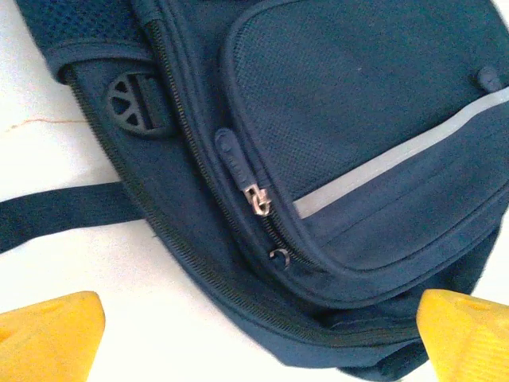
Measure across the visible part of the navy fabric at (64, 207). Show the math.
True size ≈ 2.3 cm
Edges: (60, 189), (69, 229)
Size in pixels = √((69 - 60)² + (229 - 189)²) = 41 px
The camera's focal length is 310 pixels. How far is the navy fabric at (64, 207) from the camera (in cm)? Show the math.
Depth = focal length · true size / size in pixels = 310 · 2.3 / 41 = 17.4 cm
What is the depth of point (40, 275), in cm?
17.3
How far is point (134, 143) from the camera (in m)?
0.14
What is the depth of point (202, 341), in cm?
21.6
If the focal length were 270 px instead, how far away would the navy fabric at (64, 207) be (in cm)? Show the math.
Depth = focal length · true size / size in pixels = 270 · 2.3 / 41 = 15.1 cm
